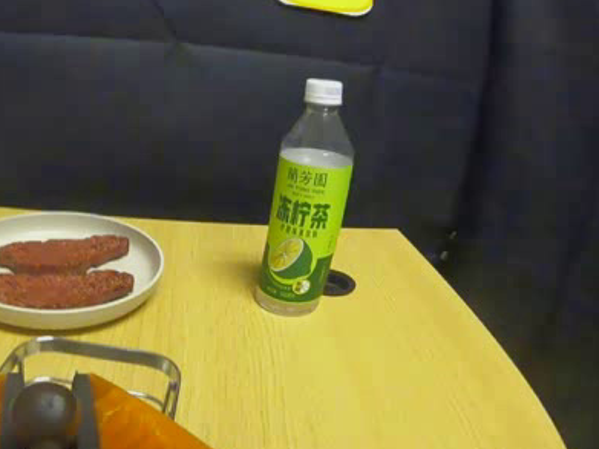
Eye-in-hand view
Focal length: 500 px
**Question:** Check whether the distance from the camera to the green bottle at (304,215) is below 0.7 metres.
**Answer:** Yes.

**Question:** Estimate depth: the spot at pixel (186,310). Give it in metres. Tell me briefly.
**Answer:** The z-distance from the camera to the spot at pixel (186,310) is 0.400 metres.

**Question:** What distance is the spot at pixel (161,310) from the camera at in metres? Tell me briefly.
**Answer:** The spot at pixel (161,310) is at a depth of 0.391 metres.

